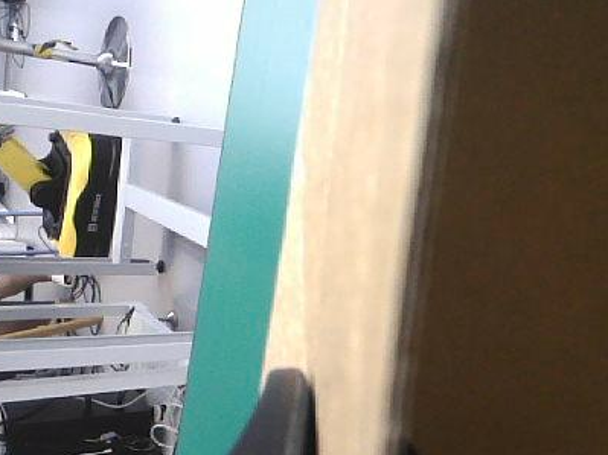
The camera is separated from the point at (x=48, y=183) by 233 centimetres.
The point at (x=66, y=85) has a depth from the camera of 304 centimetres.
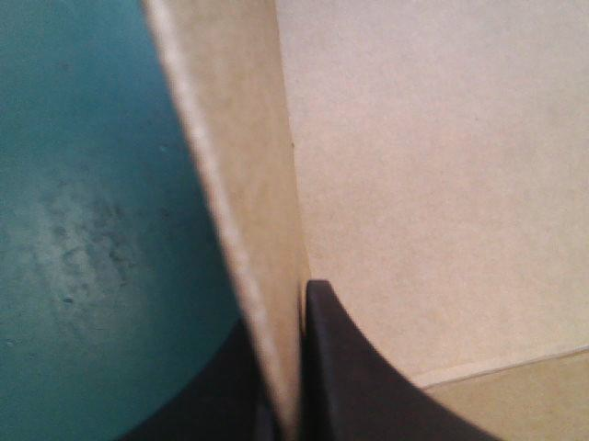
The camera is separated from the point at (x=331, y=294) by 11 centimetres.
The point at (x=112, y=250) has a depth from the camera of 17 centimetres.
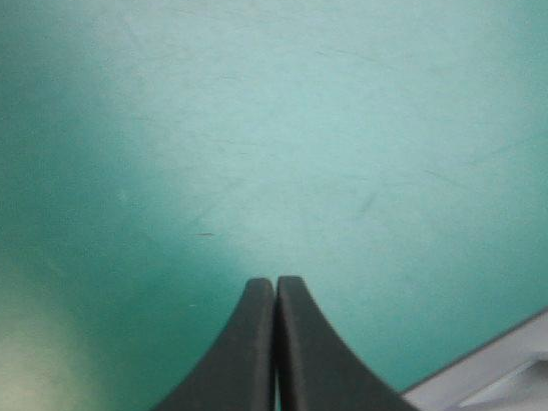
The camera is separated from the point at (x=355, y=169) by 31 centimetres.
The point at (x=465, y=287) has a depth from the camera of 31 centimetres.
